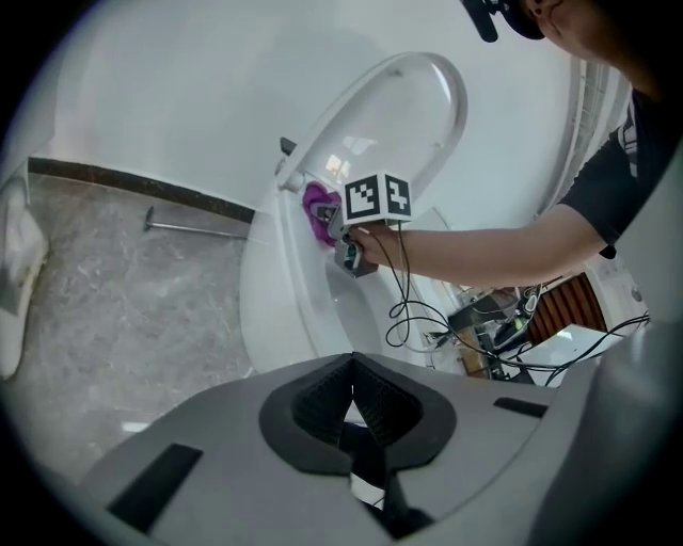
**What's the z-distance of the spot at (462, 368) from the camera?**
Estimated at 205.7 centimeters.

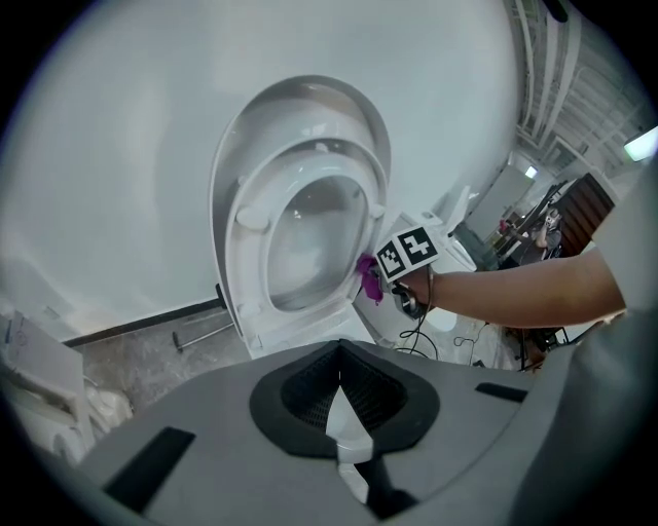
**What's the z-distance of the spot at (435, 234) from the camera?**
Estimated at 154.3 centimeters.

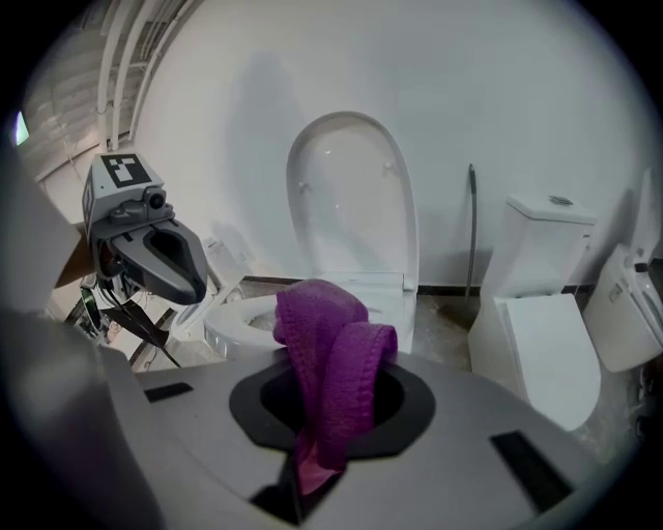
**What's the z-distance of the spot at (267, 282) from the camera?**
Estimated at 163.1 centimeters.

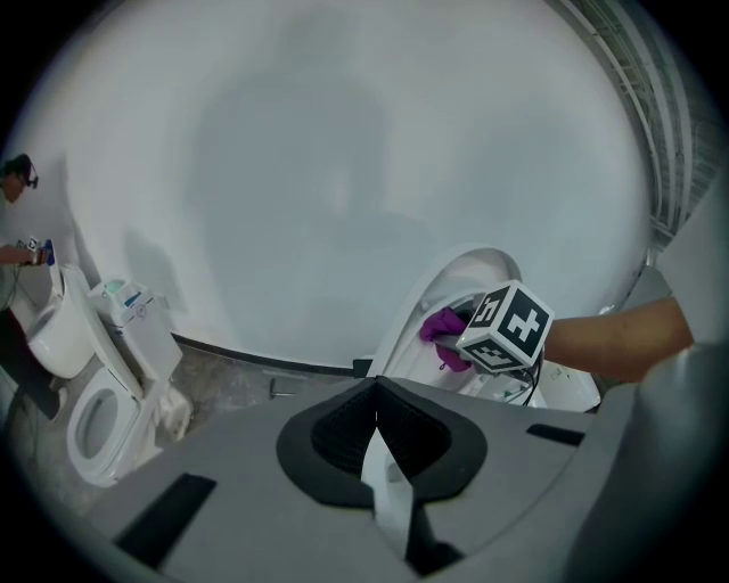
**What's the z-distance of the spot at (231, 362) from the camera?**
Estimated at 89.6 centimeters.

